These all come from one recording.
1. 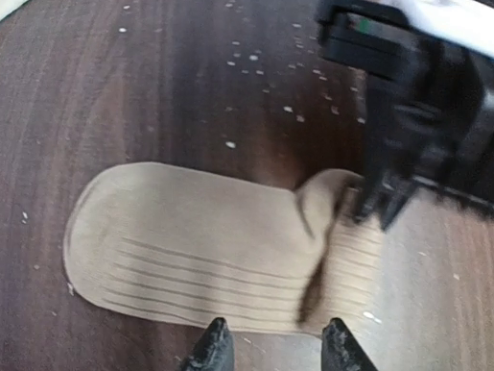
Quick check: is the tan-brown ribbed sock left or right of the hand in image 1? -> left
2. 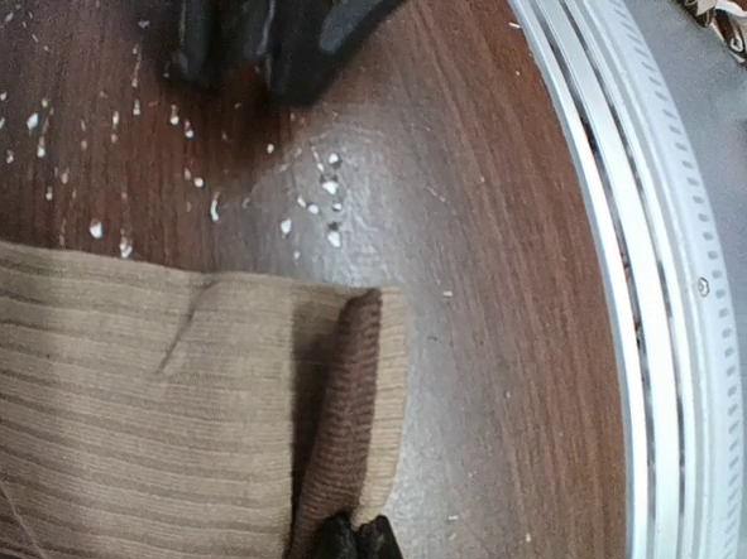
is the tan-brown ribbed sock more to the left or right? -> left
